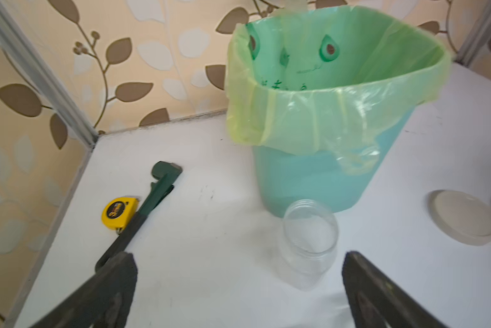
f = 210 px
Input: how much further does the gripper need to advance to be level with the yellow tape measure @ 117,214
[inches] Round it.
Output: Close to 9 inches.
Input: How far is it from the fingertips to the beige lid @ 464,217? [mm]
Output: Roughly 433 millimetres.
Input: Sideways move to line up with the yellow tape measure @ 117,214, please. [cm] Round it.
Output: Probably 23 centimetres left.
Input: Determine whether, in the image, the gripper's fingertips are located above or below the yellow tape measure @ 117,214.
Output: In the image, the gripper's fingertips are below the yellow tape measure @ 117,214.
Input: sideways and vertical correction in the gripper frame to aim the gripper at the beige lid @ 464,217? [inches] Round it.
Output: Move 14 inches right and 6 inches down.
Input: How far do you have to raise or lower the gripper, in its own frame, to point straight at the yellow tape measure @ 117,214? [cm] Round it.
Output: Go 21 centimetres down.
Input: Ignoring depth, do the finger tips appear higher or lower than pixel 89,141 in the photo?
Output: In the photo, the finger tips appear lower than pixel 89,141.
